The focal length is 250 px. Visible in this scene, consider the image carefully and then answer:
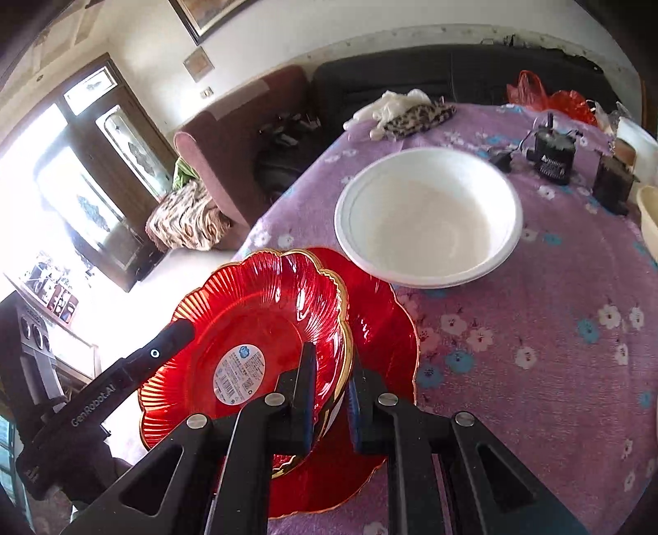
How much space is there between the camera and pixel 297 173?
110.6 cm

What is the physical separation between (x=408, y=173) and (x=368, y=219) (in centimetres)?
6.4

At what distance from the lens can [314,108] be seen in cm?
127.1

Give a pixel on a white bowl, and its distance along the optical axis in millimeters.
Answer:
(427,214), 229 millimeters

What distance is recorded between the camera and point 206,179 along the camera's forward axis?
3.643 ft

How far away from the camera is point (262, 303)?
173mm

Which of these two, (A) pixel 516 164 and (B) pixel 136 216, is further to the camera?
(B) pixel 136 216

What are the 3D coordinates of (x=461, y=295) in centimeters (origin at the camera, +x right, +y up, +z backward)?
(10.9, -0.9, -18.2)

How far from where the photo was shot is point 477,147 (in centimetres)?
28.4

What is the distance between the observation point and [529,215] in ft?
0.629

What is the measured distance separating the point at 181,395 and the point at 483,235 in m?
0.273

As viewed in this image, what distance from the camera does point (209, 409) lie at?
0.464 feet

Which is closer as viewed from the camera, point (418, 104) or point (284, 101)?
point (418, 104)

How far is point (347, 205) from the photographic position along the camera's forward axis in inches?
8.28

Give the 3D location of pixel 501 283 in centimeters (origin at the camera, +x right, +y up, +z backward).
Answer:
(14.5, 0.1, -17.1)

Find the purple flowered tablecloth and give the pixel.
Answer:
(554,313)

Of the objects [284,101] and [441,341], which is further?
[284,101]

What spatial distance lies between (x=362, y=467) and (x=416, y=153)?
24.8 centimetres

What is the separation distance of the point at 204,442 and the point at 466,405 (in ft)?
0.511
